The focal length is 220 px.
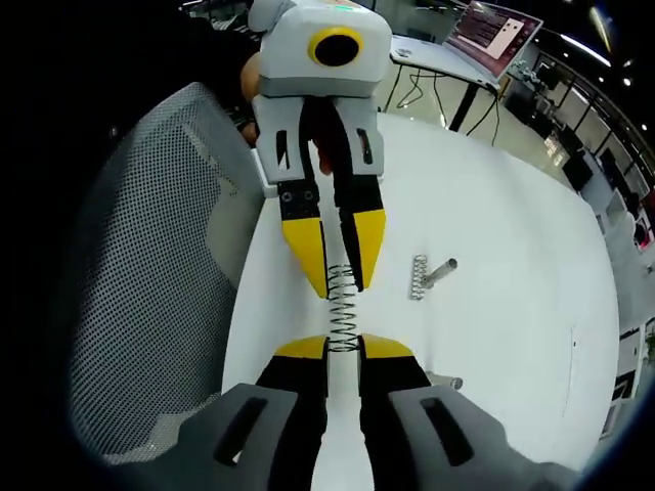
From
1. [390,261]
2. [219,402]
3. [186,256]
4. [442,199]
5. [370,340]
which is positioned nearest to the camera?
[219,402]

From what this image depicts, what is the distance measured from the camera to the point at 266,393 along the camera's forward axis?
0.172ft

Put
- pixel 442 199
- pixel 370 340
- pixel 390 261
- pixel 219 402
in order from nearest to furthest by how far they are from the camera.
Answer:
pixel 219 402 < pixel 370 340 < pixel 390 261 < pixel 442 199

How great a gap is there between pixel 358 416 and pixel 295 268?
172mm

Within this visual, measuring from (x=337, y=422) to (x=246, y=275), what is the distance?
18.4 cm

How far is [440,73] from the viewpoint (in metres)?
0.294

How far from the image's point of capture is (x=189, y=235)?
187 mm

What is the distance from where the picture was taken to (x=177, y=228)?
0.170 m

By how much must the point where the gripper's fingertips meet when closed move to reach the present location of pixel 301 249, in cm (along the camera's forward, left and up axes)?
(-0.6, 2.3, 5.7)

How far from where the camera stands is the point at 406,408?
0.044m

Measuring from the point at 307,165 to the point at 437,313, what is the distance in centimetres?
20.4

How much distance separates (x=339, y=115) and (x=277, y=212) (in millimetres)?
167

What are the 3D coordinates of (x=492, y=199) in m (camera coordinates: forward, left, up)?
(0.310, -0.282, 0.074)

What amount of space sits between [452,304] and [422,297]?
0.044 metres

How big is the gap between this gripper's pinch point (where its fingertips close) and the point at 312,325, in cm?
8.5

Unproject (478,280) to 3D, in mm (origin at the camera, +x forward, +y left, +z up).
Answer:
(236, -186, -52)

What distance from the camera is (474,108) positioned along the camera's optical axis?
212.8 centimetres

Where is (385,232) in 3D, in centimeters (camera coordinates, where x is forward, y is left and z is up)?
(25.9, -6.0, 1.1)

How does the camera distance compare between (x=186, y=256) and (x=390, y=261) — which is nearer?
(x=186, y=256)

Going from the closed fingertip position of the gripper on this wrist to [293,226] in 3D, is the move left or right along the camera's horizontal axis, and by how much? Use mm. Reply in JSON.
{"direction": "left", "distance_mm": 27}

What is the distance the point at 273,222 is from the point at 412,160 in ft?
0.812

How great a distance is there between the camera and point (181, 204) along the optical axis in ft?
0.568

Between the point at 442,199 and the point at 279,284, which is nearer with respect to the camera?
the point at 279,284

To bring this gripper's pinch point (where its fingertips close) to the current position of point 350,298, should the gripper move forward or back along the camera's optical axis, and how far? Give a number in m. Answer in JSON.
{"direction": "forward", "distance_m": 0.094}

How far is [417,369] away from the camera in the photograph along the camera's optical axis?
0.220 feet

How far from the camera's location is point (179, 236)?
17.3 centimetres
